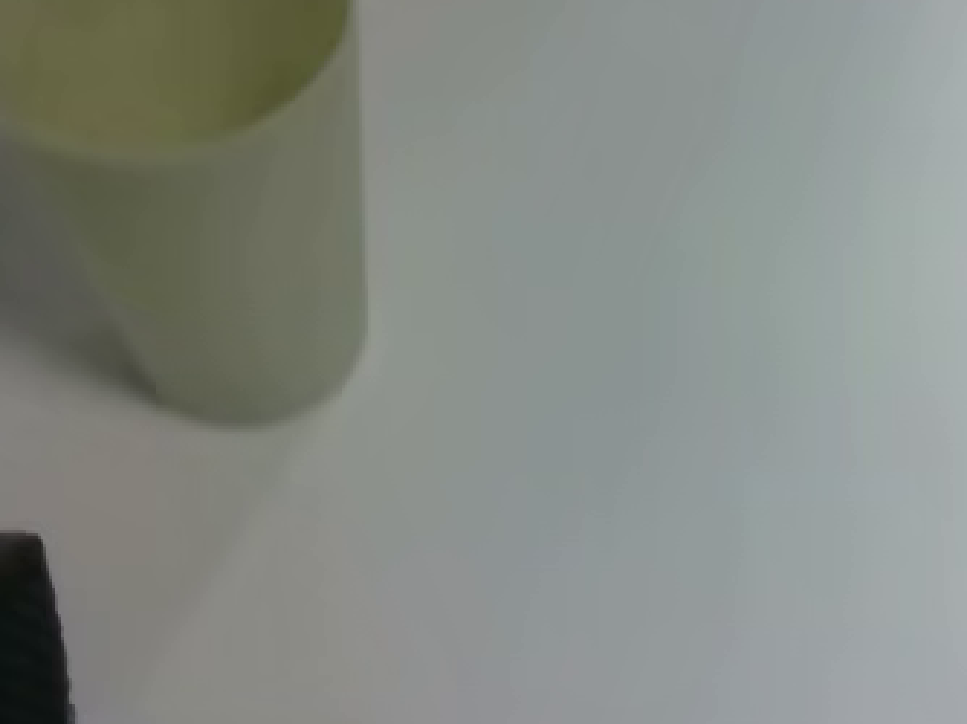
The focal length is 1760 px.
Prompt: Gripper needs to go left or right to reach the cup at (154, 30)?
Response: left

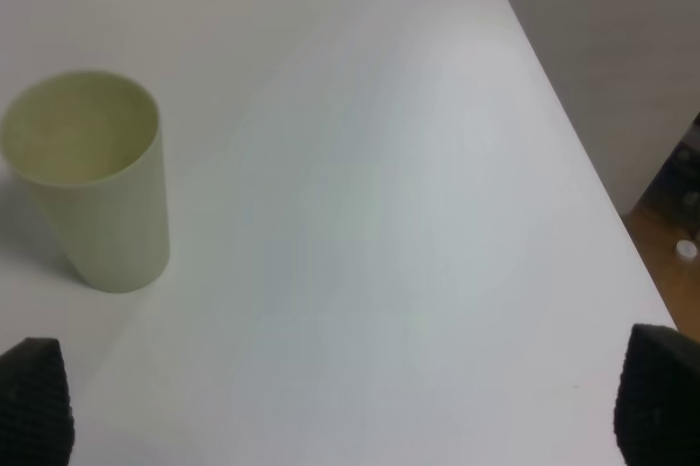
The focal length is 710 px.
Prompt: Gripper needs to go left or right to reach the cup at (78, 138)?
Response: left

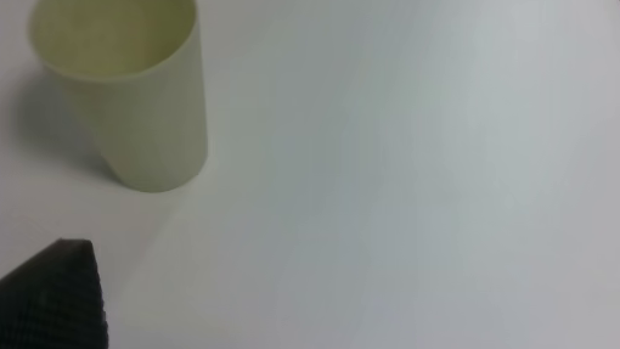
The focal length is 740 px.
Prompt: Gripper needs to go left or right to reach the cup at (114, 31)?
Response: left

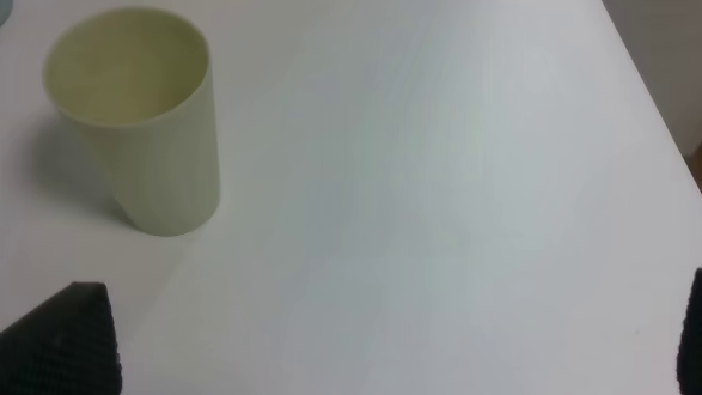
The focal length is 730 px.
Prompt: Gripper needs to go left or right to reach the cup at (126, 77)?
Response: left

